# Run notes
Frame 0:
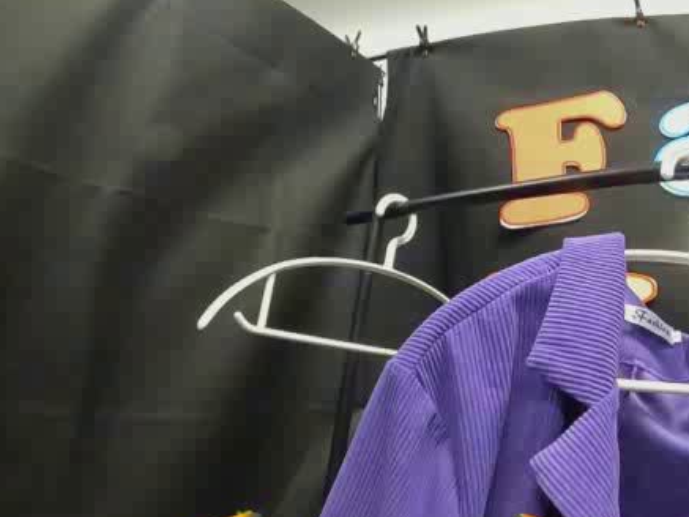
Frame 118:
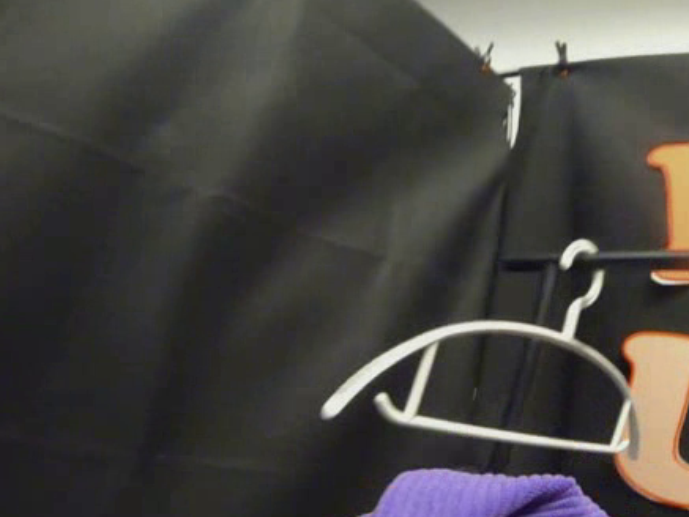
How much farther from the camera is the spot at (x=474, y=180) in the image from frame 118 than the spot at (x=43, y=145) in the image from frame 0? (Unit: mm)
336 millimeters
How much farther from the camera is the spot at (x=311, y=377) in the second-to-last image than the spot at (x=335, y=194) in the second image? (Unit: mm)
211 millimeters
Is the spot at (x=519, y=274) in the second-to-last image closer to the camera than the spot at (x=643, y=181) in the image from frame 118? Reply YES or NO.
YES
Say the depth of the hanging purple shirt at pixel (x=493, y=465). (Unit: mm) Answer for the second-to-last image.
258 millimeters
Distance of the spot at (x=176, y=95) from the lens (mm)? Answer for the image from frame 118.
585 millimeters
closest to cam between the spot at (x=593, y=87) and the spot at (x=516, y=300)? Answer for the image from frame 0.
the spot at (x=516, y=300)
